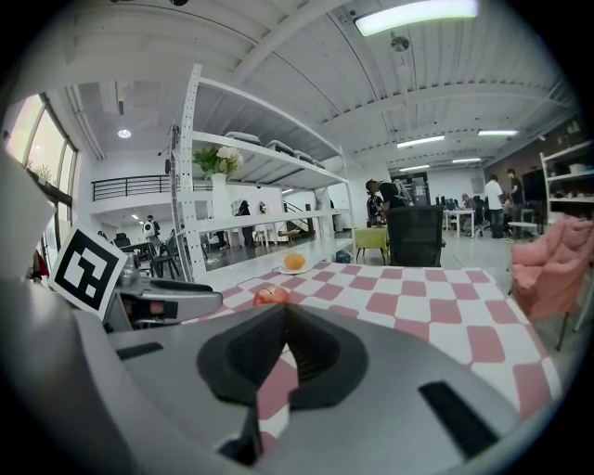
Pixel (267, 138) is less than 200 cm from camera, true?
yep

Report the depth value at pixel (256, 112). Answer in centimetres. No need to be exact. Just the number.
84

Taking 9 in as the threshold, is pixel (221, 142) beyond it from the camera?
yep

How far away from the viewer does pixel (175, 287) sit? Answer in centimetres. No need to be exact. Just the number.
18

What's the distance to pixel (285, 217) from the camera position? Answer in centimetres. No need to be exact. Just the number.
87

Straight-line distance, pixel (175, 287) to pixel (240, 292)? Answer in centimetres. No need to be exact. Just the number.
28

